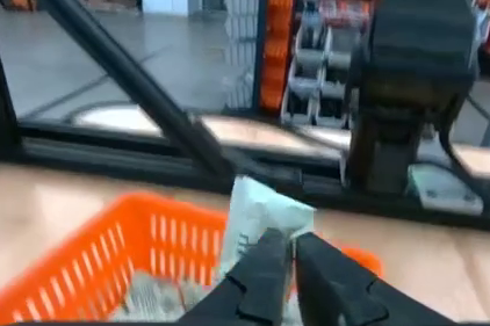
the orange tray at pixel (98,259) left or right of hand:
Left
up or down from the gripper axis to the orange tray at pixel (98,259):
Down
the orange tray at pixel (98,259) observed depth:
203 mm
